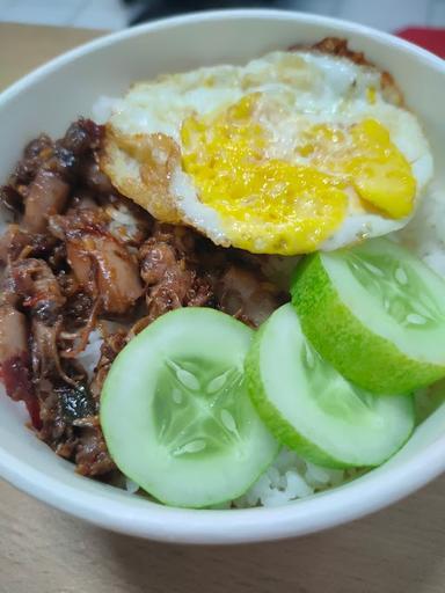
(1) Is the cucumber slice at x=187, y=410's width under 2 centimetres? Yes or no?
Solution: no
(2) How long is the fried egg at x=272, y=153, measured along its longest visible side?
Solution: about 9.1 centimetres
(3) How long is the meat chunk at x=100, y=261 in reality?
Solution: about 3.0 centimetres
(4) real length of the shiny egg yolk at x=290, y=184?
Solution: about 6.2 centimetres
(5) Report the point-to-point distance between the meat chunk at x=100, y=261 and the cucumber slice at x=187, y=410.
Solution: about 5.2 centimetres
